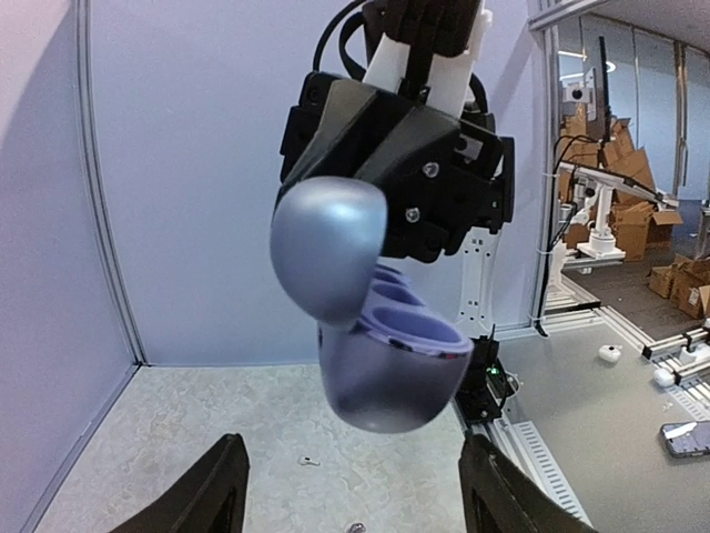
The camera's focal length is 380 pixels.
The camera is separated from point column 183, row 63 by 0.66 m.
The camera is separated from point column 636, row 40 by 3.10 m.
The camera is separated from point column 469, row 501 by 0.09 m.
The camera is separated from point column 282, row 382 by 0.76 m.
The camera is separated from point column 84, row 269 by 0.69 m.
